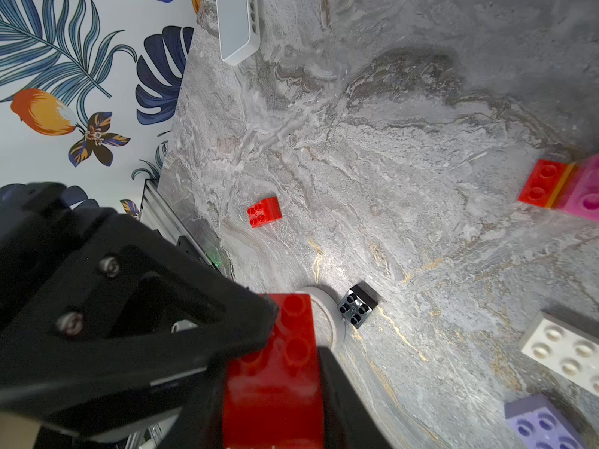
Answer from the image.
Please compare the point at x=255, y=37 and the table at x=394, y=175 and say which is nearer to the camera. table at x=394, y=175
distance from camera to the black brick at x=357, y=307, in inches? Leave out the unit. 11.4
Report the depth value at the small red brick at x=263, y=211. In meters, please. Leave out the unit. 0.368
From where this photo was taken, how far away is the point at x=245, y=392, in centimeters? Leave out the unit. 7.7
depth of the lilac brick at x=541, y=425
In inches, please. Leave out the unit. 8.4
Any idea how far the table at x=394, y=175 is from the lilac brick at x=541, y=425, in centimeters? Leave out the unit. 22.1
